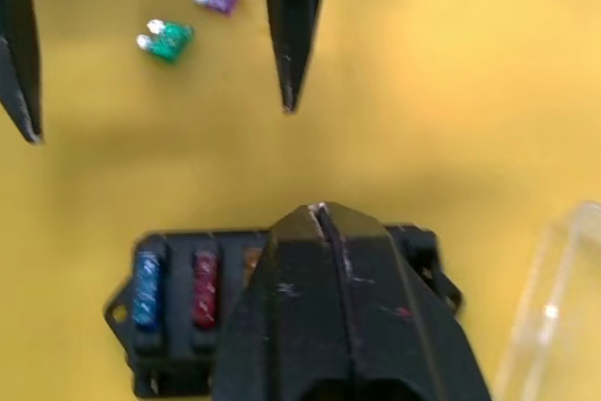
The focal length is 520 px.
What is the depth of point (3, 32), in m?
0.139
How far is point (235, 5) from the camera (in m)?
0.220
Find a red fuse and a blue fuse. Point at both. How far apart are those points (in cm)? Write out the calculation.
Red fuse: pixel (206, 267), depth ≈ 14.7 cm
Blue fuse: pixel (147, 270), depth ≈ 14.5 cm
Gap across the image ≈ 1.6 cm
Depth gap = 14.7 - 14.5 = 0.2 cm
Distance = √(gap across the image² + depth gap²) = √(1.6² + 0.2²) = 1.6 cm
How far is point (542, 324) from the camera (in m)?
0.169
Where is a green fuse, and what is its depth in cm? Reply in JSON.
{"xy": [168, 40], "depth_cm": 20.6}
